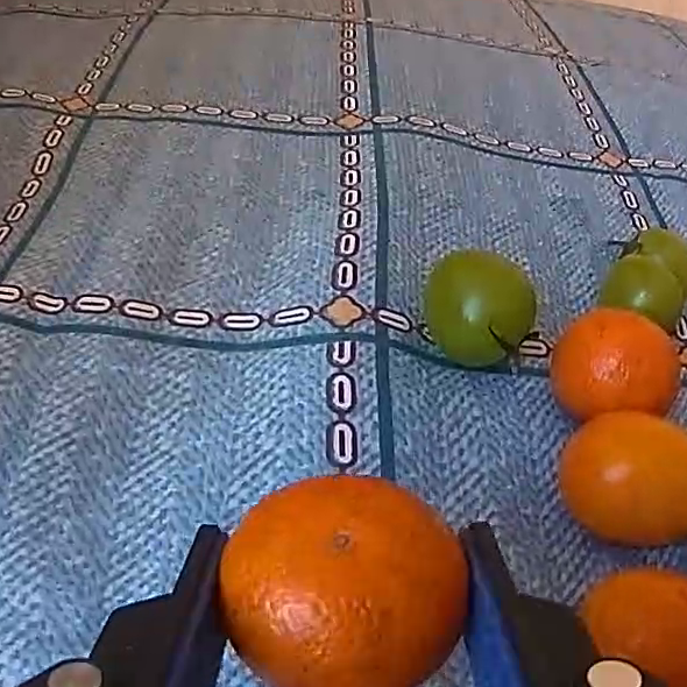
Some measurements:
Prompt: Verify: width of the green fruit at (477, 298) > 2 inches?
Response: no

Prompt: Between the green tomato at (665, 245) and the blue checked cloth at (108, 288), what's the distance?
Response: 7.7 inches

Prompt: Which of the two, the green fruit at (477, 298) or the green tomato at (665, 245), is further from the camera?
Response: the green tomato

